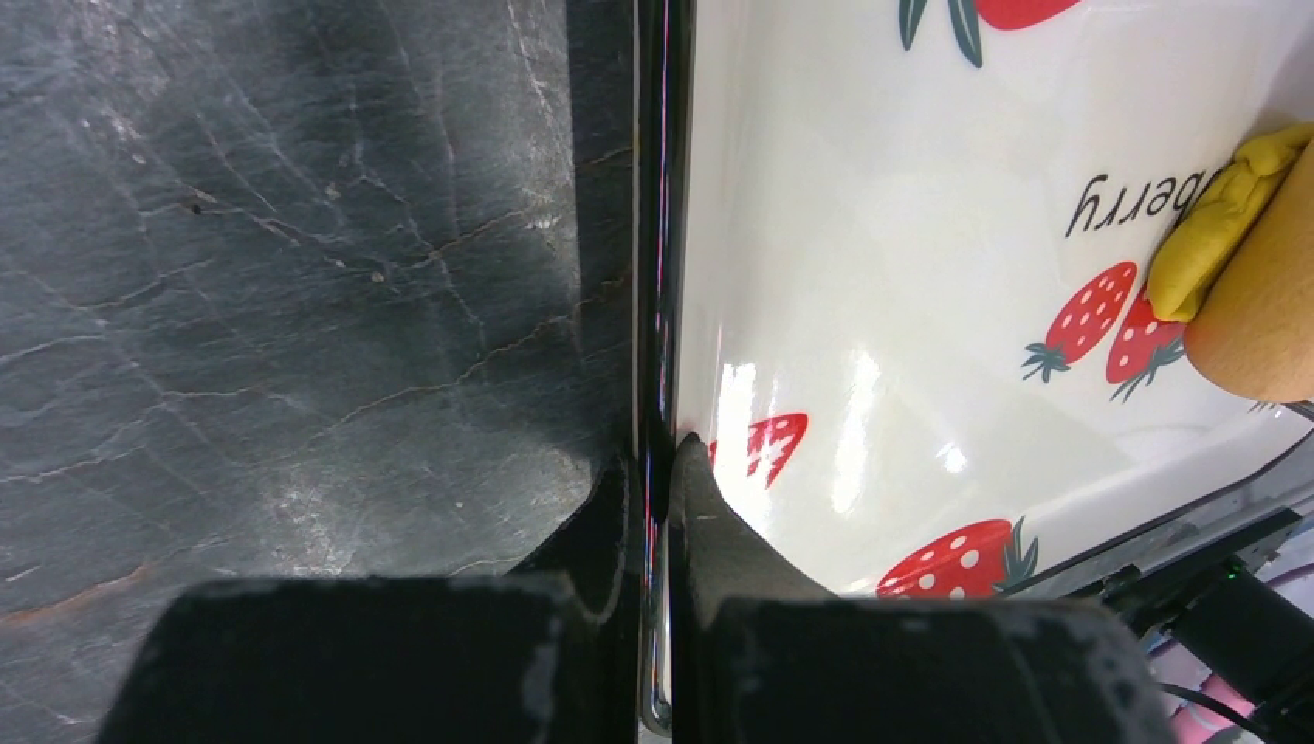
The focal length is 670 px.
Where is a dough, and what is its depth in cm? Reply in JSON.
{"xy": [1224, 217], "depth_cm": 18.5}
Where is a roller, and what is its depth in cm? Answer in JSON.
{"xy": [1262, 318], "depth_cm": 19.1}
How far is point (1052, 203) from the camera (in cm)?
16.5
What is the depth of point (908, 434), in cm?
19.5
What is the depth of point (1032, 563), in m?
0.294
